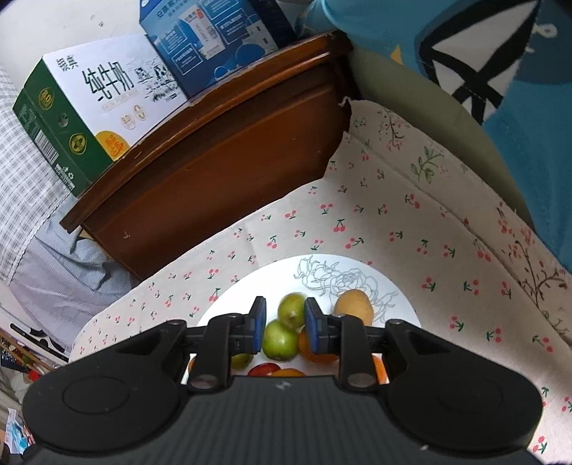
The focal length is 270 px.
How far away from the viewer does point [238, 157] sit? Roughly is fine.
Its depth is about 0.32 m.
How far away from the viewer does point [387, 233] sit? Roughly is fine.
Its depth is about 0.23 m.
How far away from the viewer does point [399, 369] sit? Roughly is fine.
Its depth is about 0.07 m.
